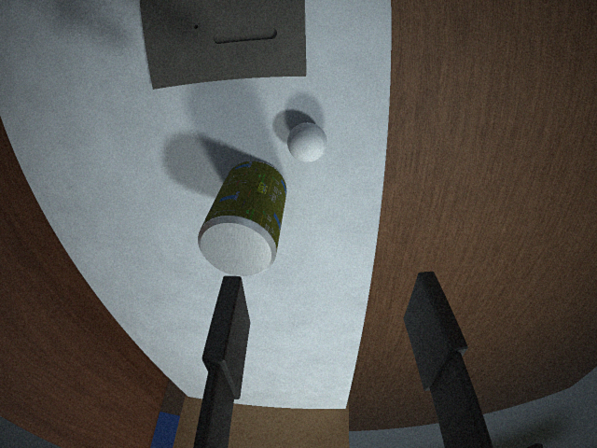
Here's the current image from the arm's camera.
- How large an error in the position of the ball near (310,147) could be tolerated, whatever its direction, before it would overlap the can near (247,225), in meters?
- about 0.03 metres
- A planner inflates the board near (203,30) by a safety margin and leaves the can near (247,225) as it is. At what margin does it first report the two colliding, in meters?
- about 0.09 metres
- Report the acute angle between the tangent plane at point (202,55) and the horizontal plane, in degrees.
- about 0 deg
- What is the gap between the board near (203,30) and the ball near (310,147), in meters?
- about 0.05 metres
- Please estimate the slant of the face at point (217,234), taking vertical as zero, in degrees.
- about 90 deg
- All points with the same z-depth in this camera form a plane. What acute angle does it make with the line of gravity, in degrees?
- about 51 deg
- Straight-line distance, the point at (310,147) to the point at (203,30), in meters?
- about 0.15 metres
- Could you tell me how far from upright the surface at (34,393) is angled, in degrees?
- about 0 deg
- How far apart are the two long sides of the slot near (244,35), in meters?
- about 0.01 metres
